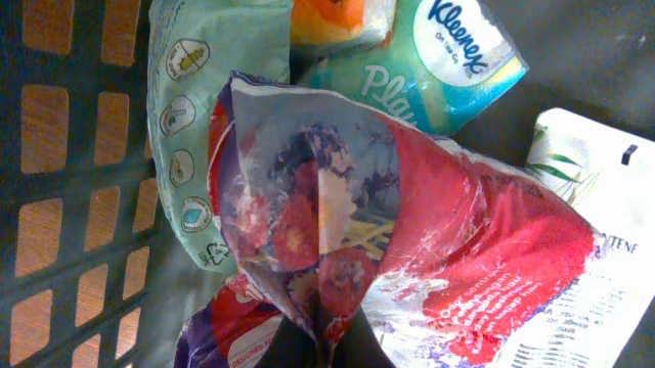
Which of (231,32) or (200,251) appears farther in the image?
(200,251)

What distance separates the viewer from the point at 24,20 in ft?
0.279

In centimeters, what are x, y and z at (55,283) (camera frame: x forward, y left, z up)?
(11.9, 9.9, -3.6)

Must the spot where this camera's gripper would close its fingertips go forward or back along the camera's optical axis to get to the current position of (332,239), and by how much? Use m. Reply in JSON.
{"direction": "back", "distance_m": 0.027}

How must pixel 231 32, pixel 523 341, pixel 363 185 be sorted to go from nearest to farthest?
pixel 363 185 → pixel 231 32 → pixel 523 341

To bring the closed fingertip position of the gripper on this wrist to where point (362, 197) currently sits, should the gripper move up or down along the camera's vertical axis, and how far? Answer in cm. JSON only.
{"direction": "up", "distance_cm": 3.1}

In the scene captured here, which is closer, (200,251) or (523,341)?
(200,251)

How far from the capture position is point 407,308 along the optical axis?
9.4cm

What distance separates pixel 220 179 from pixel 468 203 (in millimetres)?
58

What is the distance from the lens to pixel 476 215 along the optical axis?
82mm

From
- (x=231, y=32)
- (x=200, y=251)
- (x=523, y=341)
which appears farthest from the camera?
(x=523, y=341)

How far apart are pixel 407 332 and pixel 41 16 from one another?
13.7 centimetres

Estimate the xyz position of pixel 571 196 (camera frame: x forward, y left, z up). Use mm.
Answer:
(131, -97, -5)

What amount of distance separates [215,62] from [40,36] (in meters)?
0.047

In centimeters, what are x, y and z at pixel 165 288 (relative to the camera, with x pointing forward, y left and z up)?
(17.8, 8.8, -5.6)

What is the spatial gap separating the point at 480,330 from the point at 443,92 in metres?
0.080

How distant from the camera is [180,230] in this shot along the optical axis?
0.116 meters

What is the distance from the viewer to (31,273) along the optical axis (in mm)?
109

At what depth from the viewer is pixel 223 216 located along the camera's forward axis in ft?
0.235

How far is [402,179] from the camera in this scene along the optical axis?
2.93 inches

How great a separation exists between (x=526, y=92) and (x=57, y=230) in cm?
18.4

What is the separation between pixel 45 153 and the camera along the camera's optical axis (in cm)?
10.0

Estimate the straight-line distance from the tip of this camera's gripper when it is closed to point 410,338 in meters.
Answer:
0.032

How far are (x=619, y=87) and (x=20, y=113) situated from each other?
0.205 m

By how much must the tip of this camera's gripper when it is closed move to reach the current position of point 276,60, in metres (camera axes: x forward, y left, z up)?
(0.004, 0.015, 0.071)

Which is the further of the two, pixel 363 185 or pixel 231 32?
pixel 231 32

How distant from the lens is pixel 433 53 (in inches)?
4.50
